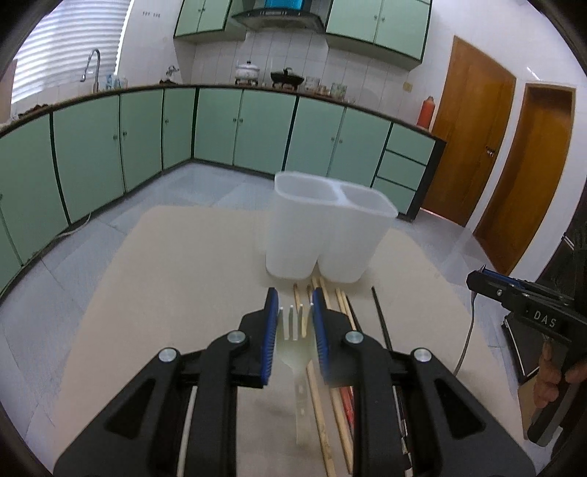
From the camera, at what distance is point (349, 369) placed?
0.067m

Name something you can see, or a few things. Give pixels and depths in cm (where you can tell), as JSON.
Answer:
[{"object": "white two-compartment holder", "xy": [327, 231], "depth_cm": 26.2}, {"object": "beige table", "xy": [165, 294], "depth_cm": 23.6}, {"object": "white plastic fork", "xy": [295, 341]}]

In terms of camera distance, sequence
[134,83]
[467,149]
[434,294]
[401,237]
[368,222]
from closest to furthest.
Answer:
1. [368,222]
2. [434,294]
3. [401,237]
4. [134,83]
5. [467,149]

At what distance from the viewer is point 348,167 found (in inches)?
66.81

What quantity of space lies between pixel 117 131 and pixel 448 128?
279.8 centimetres

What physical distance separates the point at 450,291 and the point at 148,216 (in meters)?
0.576

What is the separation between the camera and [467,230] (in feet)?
6.954

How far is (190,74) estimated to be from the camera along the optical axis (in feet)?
6.289

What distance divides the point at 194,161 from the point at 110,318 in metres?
2.191

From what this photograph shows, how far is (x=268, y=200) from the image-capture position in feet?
5.230

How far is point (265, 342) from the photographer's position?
79 millimetres

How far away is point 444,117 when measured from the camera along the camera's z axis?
1629 mm

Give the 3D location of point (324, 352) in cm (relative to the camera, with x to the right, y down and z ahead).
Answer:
(1.1, 4.2, 7.7)

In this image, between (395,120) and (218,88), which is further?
(218,88)

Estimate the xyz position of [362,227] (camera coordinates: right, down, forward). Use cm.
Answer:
(7.8, -1.5, 25.4)

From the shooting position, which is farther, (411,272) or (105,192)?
(105,192)

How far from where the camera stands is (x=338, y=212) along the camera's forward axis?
0.792 feet

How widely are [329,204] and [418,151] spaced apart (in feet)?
5.468
